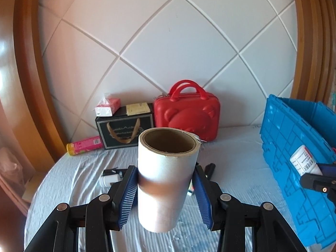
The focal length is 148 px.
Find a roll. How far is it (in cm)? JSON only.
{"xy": [165, 182], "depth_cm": 9.5}
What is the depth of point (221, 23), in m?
0.548
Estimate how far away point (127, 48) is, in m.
0.603
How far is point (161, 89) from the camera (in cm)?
72.6
